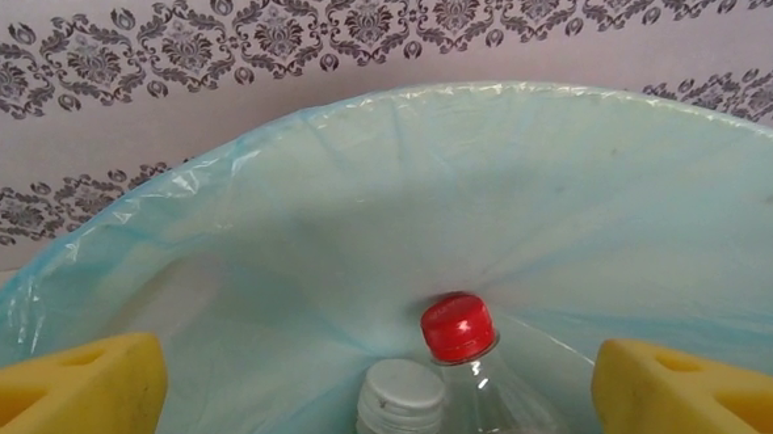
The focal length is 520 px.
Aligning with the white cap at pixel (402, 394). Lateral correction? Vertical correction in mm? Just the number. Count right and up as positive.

[11, -113]

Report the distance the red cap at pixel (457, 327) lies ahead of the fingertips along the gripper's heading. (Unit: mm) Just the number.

97

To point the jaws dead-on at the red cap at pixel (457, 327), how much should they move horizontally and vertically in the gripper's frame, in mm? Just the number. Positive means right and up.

[33, -80]

